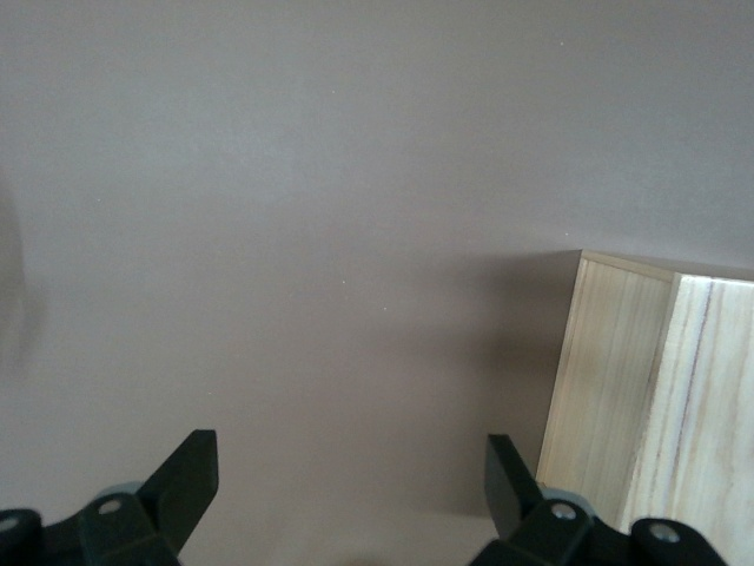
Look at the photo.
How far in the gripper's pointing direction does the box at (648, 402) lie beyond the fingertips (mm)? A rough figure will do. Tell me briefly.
About 251 millimeters.
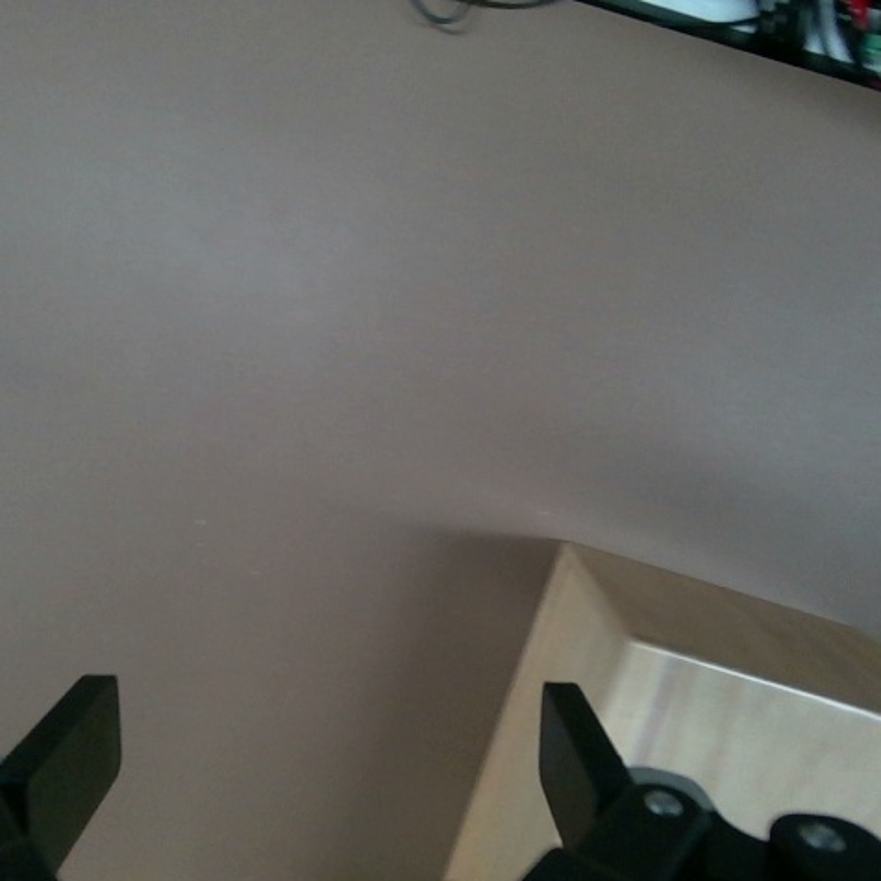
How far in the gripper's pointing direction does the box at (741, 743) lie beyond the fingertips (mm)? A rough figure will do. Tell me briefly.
About 237 millimeters.
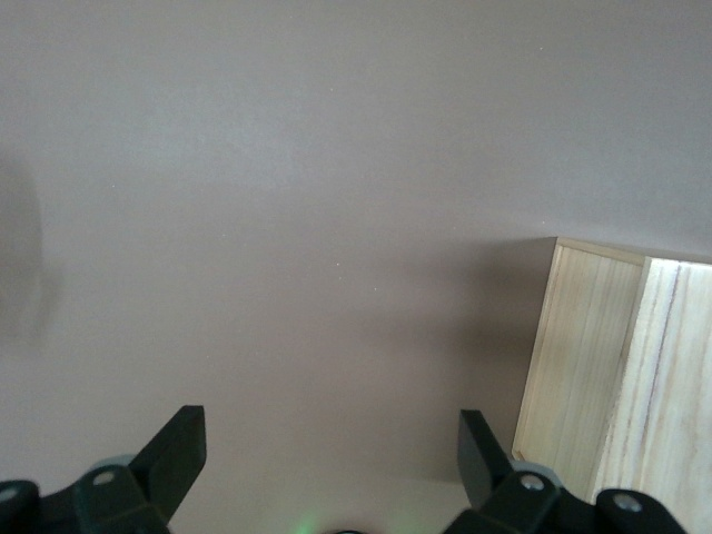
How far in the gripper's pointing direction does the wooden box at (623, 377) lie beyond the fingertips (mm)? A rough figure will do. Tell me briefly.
About 264 millimeters.
